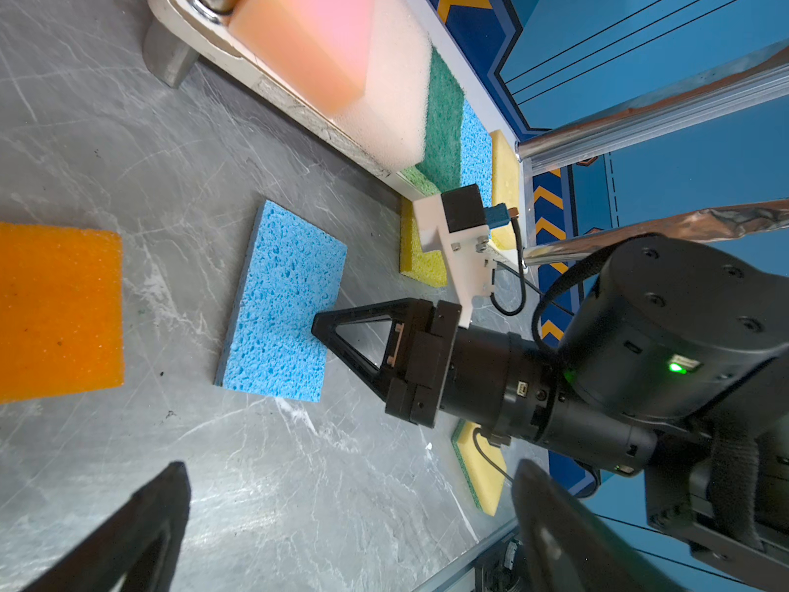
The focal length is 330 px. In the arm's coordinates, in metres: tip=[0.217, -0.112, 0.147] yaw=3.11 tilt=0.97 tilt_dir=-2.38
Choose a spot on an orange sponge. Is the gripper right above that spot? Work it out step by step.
Orange sponge: at (3, 313)
Spot straight below the gripper: (171, 416)
Offset right in the picture: about -0.073 m
Offset up in the picture: about 0.050 m
Picture right, in the arm's axes = (cos(yaw), sin(yaw)) = (cos(3.11), sin(3.11)) = (-1.000, 0.032)
Picture up, in the arm's axes = (-sin(yaw), cos(yaw)) = (-0.032, -1.000)
Move = offset right * picture right + offset up * picture up = -0.073 * (-1.000, 0.032) + 0.050 * (-0.032, -1.000) = (0.071, -0.052) m
New position = tip + move = (0.217, -0.112) + (0.071, -0.052) = (0.288, -0.164) m
Length of the move = sqrt(0.071^2 + (-0.052)^2) = 0.088 m
Lined up (within 0.02 m)? 0.088 >= 0.02, so no
